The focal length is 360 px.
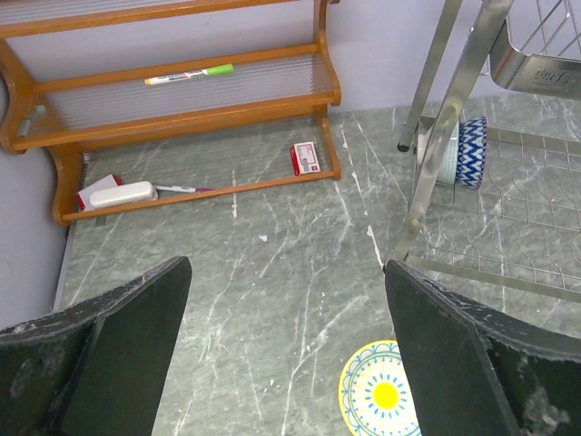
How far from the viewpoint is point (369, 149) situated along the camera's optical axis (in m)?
0.690

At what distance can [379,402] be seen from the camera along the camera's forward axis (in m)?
0.447

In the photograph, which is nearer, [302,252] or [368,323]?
[368,323]

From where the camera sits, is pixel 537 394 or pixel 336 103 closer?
pixel 537 394

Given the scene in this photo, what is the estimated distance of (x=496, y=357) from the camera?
0.072m

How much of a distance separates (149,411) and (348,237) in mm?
508

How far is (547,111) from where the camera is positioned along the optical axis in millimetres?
736

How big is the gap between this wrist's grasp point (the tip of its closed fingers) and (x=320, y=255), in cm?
43.3

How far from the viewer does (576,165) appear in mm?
661

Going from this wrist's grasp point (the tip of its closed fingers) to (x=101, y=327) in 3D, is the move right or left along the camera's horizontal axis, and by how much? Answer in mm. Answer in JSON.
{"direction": "left", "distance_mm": 42}

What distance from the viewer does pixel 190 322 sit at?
52.5cm

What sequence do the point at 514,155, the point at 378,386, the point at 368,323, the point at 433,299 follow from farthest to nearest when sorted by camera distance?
1. the point at 514,155
2. the point at 368,323
3. the point at 378,386
4. the point at 433,299

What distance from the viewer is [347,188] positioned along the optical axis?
644 mm

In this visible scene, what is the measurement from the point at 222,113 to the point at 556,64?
40.2 cm

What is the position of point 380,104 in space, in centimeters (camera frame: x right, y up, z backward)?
(19.2, 24.3, -74.4)

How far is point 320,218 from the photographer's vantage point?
0.613 metres

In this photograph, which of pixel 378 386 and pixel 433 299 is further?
pixel 378 386

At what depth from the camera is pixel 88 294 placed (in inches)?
21.66

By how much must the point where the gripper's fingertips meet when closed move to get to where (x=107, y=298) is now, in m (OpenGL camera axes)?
(-0.050, -0.002, 0.054)

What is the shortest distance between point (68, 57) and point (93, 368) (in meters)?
0.650

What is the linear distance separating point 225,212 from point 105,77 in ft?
0.964

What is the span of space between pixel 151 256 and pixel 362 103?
1.667 feet

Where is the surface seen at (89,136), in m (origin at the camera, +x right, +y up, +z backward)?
(-0.296, 0.124, -0.521)

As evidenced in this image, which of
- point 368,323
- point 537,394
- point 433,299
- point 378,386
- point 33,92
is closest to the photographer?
point 537,394

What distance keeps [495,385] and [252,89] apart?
642 mm

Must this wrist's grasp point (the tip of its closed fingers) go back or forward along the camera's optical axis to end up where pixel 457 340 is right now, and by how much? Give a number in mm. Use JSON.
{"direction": "back", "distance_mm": 62}

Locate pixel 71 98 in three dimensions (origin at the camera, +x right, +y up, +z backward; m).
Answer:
(-0.367, 0.205, -0.591)
